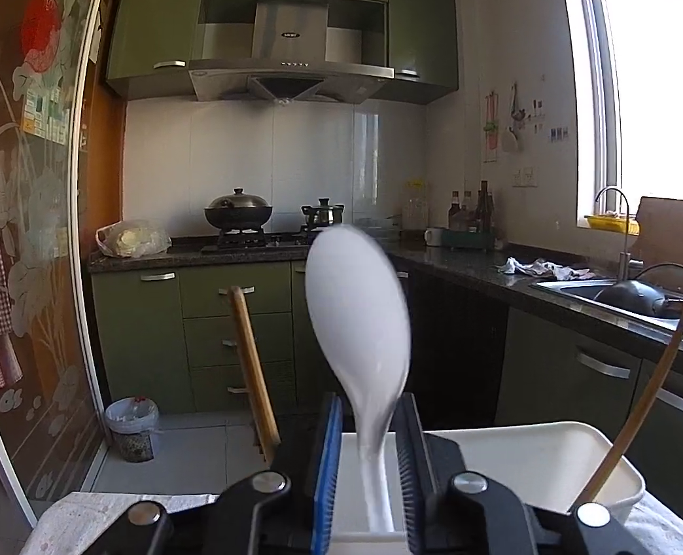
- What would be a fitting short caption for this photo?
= Gripper holding up a spoon in a kitchen
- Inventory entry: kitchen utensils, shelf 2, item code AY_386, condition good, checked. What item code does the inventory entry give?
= AY_386
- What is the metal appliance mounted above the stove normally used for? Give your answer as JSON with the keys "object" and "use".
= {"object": "range hood", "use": "drawing away smoke, steam and cooking smells"}
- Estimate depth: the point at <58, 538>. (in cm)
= 23.2
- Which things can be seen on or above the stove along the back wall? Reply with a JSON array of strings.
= ["wok with a lid", "small lidded pot", "range hood"]
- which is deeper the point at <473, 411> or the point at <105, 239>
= point at <105, 239>
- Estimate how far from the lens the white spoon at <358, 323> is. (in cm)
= 12.6
